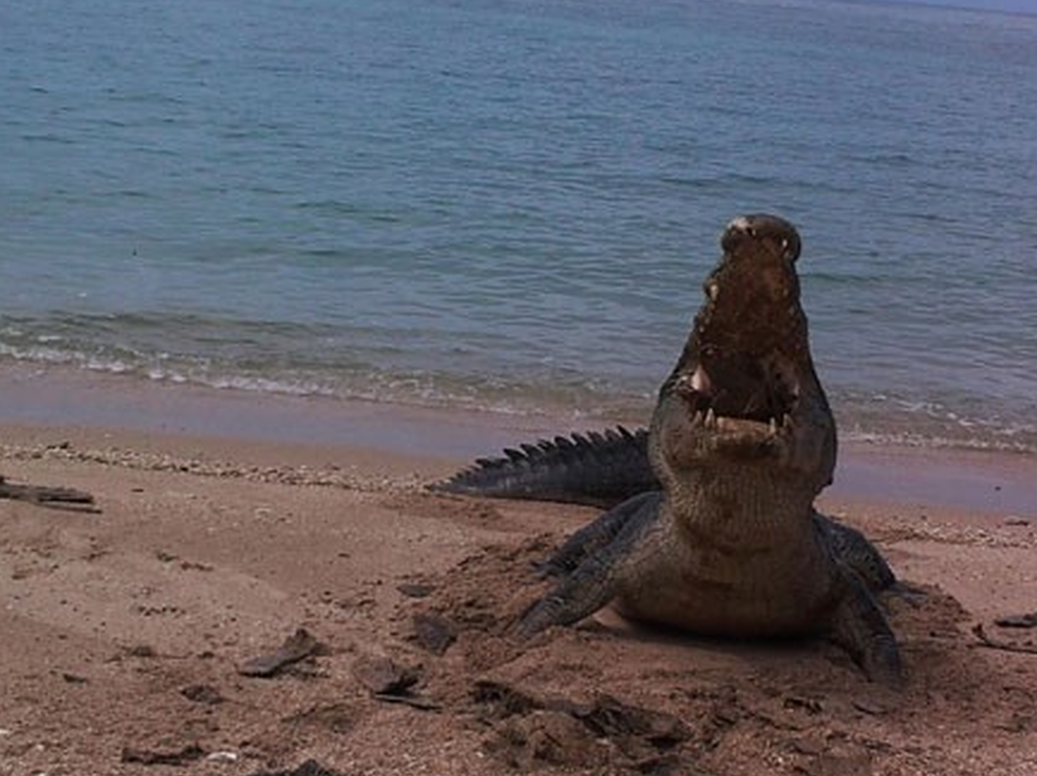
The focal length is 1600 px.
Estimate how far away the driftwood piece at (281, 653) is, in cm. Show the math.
Edge pixels: (239, 674), (315, 636)
Real size: about 27.6 cm
Size in the image = sqrt((315 - 239)^2 + (674 - 636)^2) = 85 px
Distance from the camera = focal length * real size / size in the image = 1600 * 27.6 / 85 = 519.5 cm
